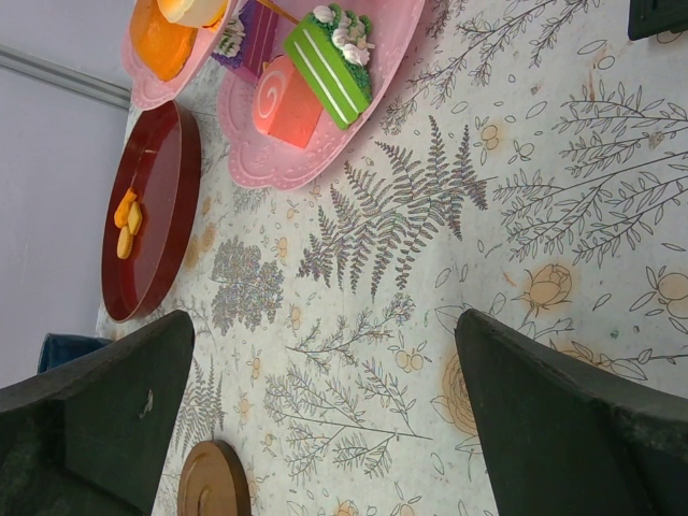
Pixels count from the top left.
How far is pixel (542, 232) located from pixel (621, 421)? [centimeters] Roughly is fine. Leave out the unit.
15

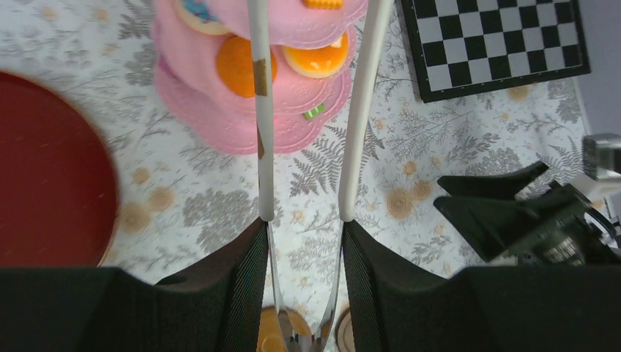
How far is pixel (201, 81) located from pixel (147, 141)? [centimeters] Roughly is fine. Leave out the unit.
15

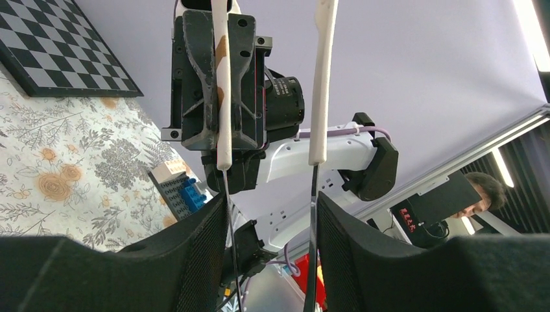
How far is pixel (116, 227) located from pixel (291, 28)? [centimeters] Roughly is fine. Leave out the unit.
60

